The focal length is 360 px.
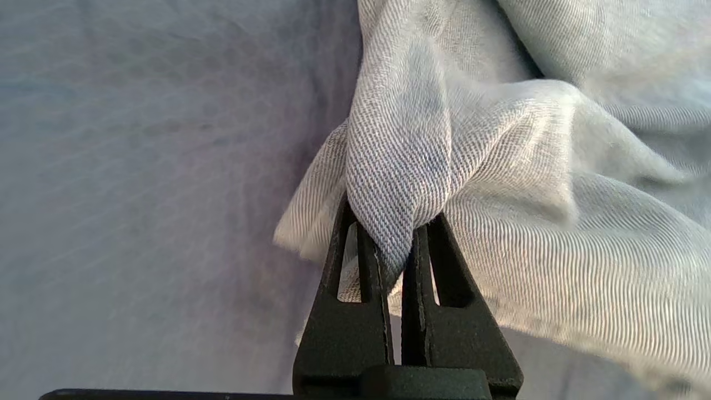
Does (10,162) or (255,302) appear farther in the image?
(255,302)

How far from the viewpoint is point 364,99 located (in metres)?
0.116

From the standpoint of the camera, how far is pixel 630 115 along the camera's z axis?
18.2 cm

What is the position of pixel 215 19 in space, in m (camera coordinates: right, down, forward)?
(-0.055, -0.072, 0.140)

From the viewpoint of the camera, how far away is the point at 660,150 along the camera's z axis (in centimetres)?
19.1

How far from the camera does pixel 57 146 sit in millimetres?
128

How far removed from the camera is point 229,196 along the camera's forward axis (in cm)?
15.3

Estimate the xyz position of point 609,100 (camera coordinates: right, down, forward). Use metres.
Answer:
(0.126, -0.052, 0.179)

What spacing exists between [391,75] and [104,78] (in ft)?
0.342

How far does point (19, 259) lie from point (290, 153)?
0.106 meters

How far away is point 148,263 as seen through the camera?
14.5 cm

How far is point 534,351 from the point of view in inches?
9.66

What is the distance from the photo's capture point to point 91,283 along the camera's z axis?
0.138 meters

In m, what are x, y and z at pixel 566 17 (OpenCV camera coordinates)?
(0.095, -0.085, 0.162)

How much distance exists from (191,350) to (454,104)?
0.150 m

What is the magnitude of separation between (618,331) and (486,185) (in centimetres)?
7.9

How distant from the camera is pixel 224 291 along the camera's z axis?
0.159 meters

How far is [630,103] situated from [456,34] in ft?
0.326

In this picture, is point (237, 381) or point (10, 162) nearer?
point (10, 162)

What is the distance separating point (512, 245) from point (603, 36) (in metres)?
0.109
